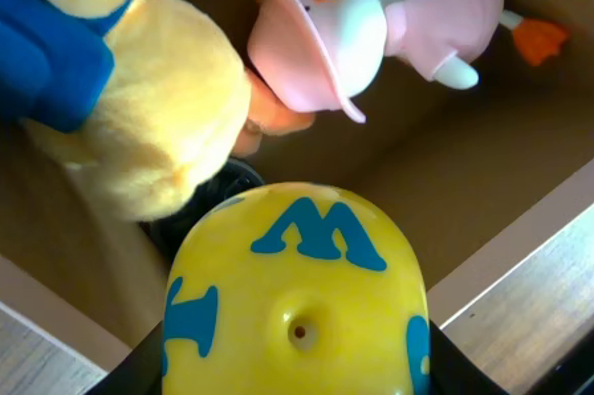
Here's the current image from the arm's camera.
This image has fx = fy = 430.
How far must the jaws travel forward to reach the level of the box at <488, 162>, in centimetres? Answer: 9.0
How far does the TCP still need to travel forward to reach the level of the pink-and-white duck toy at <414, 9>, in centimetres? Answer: 9.4
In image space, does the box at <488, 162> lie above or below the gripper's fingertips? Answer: above
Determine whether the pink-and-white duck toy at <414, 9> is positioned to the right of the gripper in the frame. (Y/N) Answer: Y
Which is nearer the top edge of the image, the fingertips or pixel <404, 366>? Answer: the fingertips
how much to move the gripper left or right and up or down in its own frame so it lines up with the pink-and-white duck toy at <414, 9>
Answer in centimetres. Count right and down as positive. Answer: (+4.3, -5.1)
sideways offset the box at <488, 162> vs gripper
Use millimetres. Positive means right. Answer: +79
